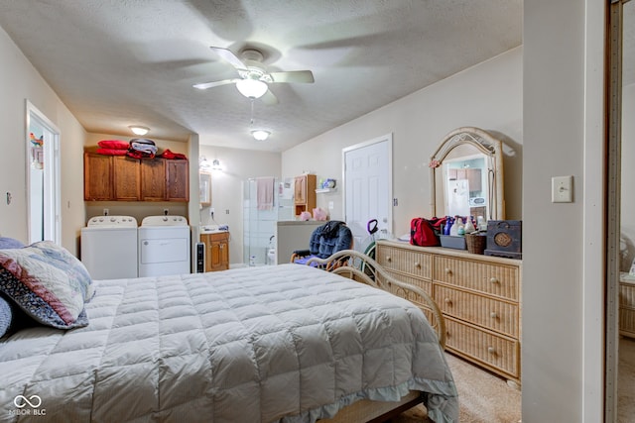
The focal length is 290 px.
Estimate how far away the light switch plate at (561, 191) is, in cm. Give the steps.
Edges: (562, 176), (562, 203)
True size ≈ 11.7 cm
Apparent size = 203 − 176 = 27 px
Depth = focal length × true size ÷ apparent size = 290 × 11.7 ÷ 27 = 125.7 cm
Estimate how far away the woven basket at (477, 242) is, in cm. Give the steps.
Edges: (475, 232), (475, 253)
True size ≈ 16.8 cm
Apparent size = 253 − 232 = 21 px
Depth = focal length × true size ÷ apparent size = 290 × 16.8 ÷ 21 = 232.0 cm
